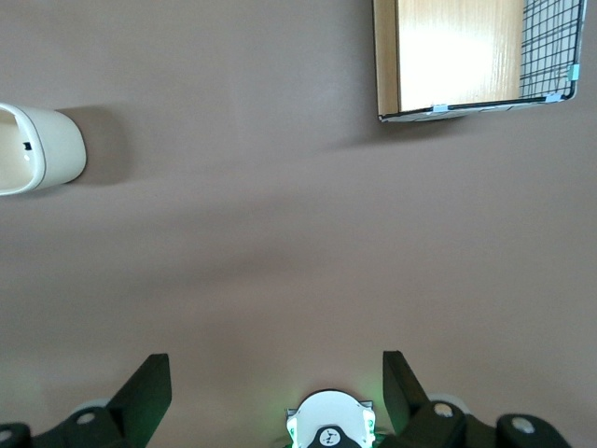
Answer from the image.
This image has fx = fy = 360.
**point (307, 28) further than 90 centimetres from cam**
no

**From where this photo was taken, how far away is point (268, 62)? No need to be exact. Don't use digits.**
fifty-nine centimetres

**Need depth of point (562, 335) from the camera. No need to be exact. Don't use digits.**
seventy-three centimetres

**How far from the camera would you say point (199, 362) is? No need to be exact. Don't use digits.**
seventy-five centimetres

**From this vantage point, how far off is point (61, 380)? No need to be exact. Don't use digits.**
seventy-six centimetres

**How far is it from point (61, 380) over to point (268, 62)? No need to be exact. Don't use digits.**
seventy-eight centimetres

